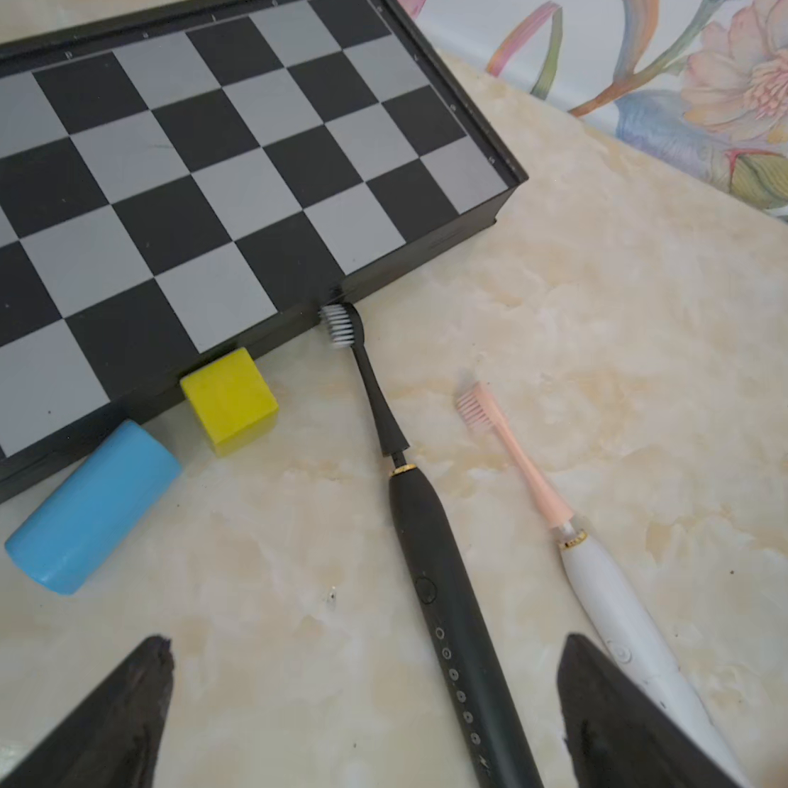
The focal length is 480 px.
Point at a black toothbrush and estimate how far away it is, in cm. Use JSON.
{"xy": [481, 696], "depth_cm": 18.9}
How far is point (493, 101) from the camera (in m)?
0.32
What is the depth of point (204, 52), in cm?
22.9
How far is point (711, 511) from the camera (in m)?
0.27
